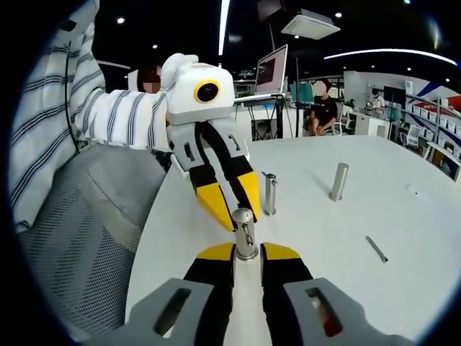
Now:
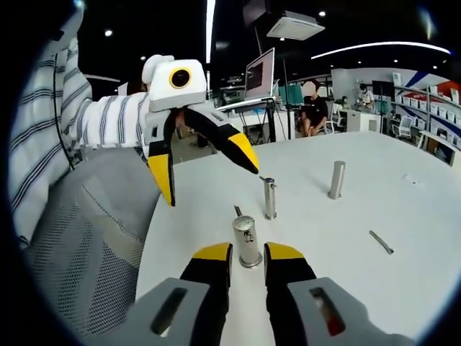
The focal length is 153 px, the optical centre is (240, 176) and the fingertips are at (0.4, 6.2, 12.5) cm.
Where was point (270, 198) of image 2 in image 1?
[270, 194]
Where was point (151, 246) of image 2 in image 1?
[149, 233]
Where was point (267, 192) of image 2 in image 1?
[268, 188]
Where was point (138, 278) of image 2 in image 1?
[134, 262]
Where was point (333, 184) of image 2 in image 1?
[335, 186]
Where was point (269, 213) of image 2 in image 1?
[268, 209]
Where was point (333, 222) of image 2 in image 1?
[332, 224]
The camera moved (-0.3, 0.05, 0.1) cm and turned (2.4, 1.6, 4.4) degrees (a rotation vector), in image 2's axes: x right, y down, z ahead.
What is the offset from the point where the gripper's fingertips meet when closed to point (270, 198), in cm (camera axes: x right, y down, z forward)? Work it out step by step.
Match in image 1: (270, 194)
Lens distortion: small
Without the rotation = (270, 194) rotated by (-2.4, -1.6, -4.4) degrees = (267, 198)
Shift in x = 267 - 270 = -3 px, too small to triangulate
Depth by eye ≈ 19.9 cm
Right of the camera = (x - centre x) * depth / focal length = (270 - 240) * 19.9 / 153 = 3.9 cm
Down from the camera = (y - centre y) * depth / focal length = (198 - 176) * 19.9 / 153 = 2.9 cm
Offset = (right, down, depth) - fingertips = (3.9, 2.9, 19.9) - (0.4, 6.2, 12.5) = (3.5, -3.3, 7.4) cm
Would closing now pinch that exact spot? no
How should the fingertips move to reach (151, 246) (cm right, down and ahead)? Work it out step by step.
Match in image 1: (149, 233)
Lens distortion: too large to triangulate
Depth by eye ≈ 18.5 cm
Right of the camera ≈ -13.5 cm
Down from the camera ≈ 10.6 cm
Offset = (right, down, depth) - fingertips = (-13.5, 10.6, 18.5) - (0.4, 6.2, 12.5) = (-13.9, 4.4, 6.0) cm
Would closing now pinch that exact spot? no
